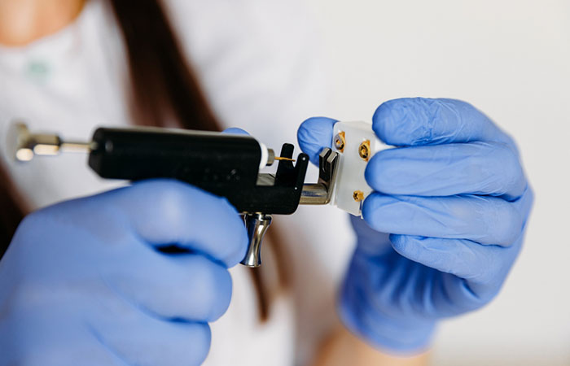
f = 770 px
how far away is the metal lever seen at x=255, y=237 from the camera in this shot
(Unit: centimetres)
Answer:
Around 39.2 centimetres.
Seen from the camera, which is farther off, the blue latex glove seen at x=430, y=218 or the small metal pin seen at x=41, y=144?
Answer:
The blue latex glove.
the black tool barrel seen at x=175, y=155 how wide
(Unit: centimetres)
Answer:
Around 2.2 centimetres.
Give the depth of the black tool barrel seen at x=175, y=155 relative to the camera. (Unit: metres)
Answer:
Around 0.351 metres.
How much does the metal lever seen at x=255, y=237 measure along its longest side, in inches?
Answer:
Around 1.1 inches.
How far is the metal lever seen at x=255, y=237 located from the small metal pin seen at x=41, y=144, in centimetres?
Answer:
Around 11.8 centimetres.
